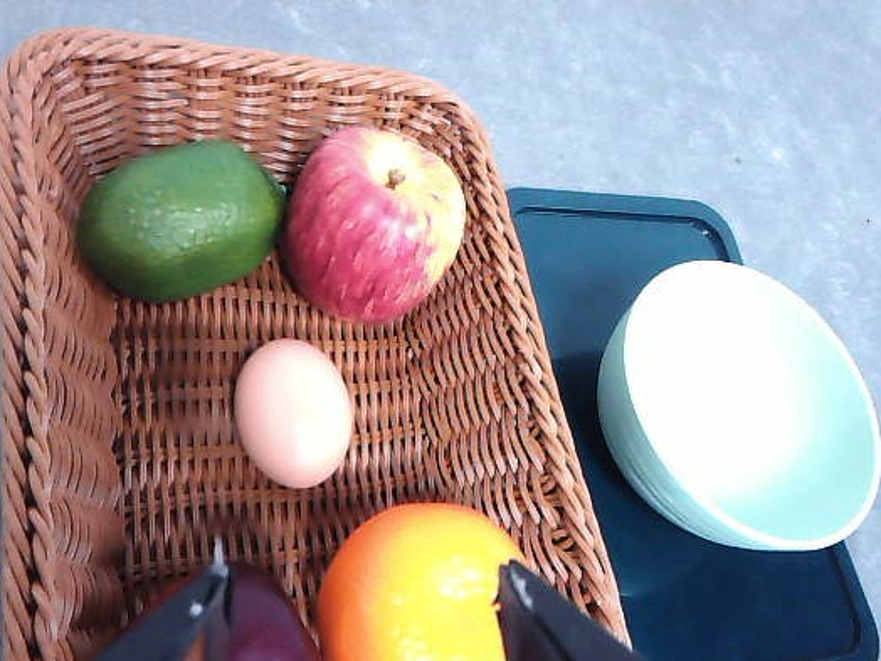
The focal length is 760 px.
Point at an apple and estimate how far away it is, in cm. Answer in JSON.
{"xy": [375, 209], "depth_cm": 28.4}
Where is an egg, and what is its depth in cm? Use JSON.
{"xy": [293, 402], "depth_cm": 27.8}
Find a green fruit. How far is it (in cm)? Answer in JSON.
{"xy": [185, 217], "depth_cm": 27.6}
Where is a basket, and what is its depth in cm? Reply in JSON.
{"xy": [128, 470], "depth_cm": 28.6}
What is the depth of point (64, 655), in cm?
21.3
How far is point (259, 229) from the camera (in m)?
0.297
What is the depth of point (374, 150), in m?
0.299
